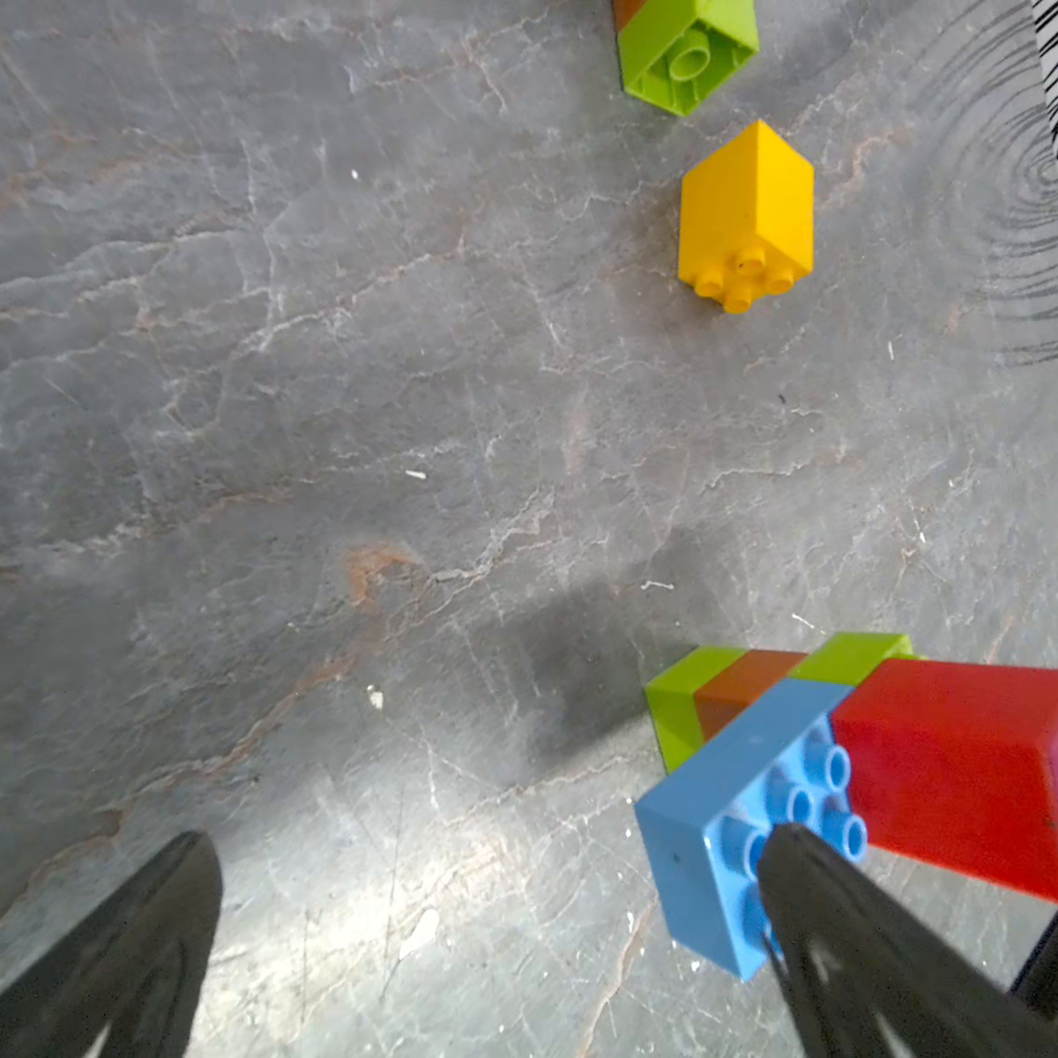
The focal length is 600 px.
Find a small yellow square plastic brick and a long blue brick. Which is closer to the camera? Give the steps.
Small yellow square plastic brick: pixel (746, 214), depth ~ 19.2 cm
Long blue brick: pixel (769, 773), depth ~ 12.9 cm
Comparison: 12.9 < 19.2
Closer: long blue brick
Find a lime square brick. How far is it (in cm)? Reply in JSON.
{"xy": [669, 692], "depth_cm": 18.3}
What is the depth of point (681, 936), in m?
0.130
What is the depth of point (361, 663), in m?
0.141
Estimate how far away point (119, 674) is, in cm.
11.5
